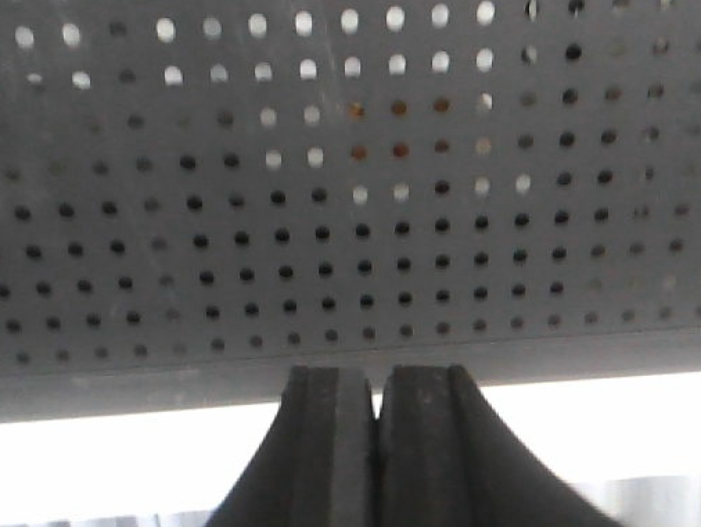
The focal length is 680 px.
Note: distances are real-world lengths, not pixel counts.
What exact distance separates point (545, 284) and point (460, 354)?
0.048m

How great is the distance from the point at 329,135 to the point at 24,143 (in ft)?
0.367

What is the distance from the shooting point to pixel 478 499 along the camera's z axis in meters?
0.079

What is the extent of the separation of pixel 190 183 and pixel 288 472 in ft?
0.644

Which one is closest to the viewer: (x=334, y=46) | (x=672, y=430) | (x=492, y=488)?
(x=492, y=488)

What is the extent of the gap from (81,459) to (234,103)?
0.162 m

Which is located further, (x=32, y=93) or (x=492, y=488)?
(x=32, y=93)

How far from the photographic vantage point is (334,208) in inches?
10.63

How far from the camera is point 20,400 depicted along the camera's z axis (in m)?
0.303

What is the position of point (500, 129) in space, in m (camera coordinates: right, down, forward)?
(0.057, -0.051, 0.256)

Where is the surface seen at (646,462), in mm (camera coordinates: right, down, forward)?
(122, 82, 284)

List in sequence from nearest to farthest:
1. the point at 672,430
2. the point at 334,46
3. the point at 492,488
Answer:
the point at 492,488
the point at 334,46
the point at 672,430

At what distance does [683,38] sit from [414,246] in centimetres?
12.5

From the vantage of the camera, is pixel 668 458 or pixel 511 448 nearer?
pixel 511 448

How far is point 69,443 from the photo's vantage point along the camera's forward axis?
297mm

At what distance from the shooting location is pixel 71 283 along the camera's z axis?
0.284 m

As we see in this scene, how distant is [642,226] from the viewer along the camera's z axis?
0.901 feet

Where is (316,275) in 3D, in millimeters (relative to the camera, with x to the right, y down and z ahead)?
(-14, 5, 283)

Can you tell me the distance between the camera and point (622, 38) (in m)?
0.242

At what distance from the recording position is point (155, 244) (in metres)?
0.276

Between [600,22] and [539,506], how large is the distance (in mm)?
212

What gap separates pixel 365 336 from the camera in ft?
0.971

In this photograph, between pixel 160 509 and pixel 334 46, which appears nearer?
pixel 334 46
